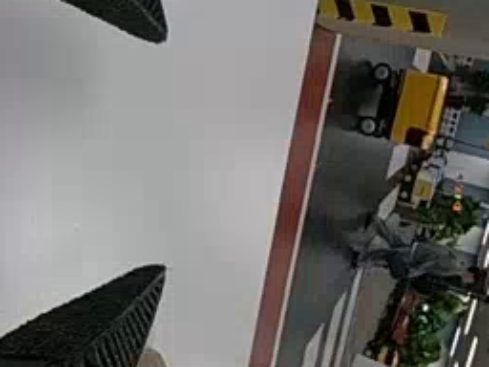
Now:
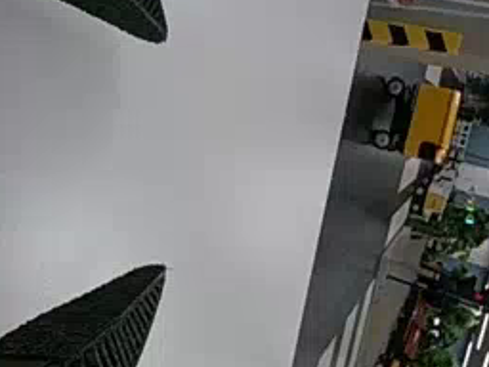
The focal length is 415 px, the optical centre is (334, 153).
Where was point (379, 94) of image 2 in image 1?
[365, 79]
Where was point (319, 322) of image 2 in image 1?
[306, 309]
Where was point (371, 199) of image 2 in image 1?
[358, 187]
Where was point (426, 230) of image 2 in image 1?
[415, 217]
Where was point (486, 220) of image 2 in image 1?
[473, 208]
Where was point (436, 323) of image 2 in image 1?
[425, 310]
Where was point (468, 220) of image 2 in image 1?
[456, 208]
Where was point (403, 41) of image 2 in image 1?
[387, 21]
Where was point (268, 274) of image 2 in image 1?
[206, 255]
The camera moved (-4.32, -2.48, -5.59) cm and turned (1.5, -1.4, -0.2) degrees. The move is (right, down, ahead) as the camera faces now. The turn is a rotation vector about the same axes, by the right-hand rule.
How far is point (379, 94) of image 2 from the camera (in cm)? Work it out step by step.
In image 1: (365, 79)
Lens distortion: small
Corrected for the turn = (365, 79) rotated by (-1.5, 1.4, 0.2) degrees = (375, 90)
Shift in x = 375 − 379 = -4 px, too small to triangulate
Depth by eye ≈ 408.2 cm
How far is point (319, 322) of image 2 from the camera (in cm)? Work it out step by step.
In image 1: (306, 309)
Lens distortion: small
Corrected for the turn = (306, 309) rotated by (-1.5, 1.4, 0.2) degrees = (315, 321)
Shift in x = 315 − 319 = -4 px, too small to triangulate
Depth by eye ≈ 398.7 cm
